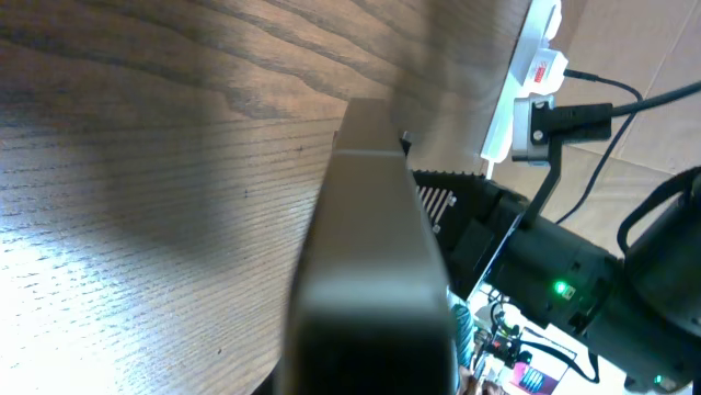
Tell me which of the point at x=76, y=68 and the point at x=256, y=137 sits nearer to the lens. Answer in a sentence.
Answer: That would be the point at x=76, y=68.
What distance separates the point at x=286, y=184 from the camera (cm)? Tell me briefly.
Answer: 19.1 centimeters, roughly.
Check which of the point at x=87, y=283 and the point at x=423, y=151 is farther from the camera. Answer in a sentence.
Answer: I think the point at x=423, y=151.
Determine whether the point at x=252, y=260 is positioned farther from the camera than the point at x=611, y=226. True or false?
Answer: false
